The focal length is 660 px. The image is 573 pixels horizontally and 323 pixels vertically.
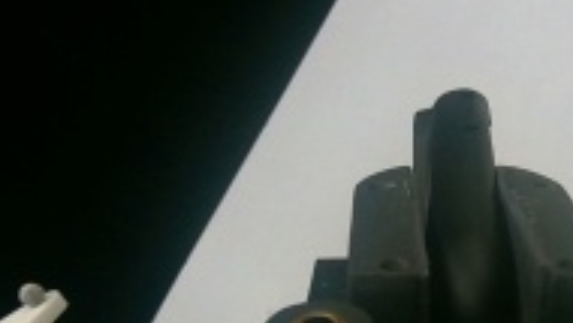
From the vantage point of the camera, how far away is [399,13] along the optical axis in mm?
453

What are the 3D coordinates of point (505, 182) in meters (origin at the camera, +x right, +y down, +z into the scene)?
(0.035, 0.003, 0.101)

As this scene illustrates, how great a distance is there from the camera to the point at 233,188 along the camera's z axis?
53.9cm

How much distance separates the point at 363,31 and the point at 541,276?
1.398 ft

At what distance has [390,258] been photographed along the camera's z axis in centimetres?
8.2

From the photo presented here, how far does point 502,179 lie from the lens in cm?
10.4

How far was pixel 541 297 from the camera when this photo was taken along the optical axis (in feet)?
0.240

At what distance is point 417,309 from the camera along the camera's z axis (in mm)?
77

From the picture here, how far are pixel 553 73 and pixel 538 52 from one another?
0.021 meters

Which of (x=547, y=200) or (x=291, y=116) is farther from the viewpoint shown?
(x=291, y=116)

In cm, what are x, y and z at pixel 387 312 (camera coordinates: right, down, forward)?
(1.2, 1.8, 7.8)

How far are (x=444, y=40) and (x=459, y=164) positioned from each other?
302mm

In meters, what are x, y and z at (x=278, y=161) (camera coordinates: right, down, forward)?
(-0.004, 0.001, 0.495)

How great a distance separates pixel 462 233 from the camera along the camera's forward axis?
0.297 feet

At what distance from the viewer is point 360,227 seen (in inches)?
3.62

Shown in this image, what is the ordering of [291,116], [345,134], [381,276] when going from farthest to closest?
[291,116] → [345,134] → [381,276]

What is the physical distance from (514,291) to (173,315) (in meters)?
0.453

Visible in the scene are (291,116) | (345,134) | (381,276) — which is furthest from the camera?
(291,116)

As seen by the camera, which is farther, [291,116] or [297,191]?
[291,116]

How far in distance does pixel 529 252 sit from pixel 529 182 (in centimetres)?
2.4

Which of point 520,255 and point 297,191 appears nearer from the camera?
point 520,255

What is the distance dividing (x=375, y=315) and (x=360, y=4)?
457 millimetres

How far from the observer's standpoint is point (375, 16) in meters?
0.483
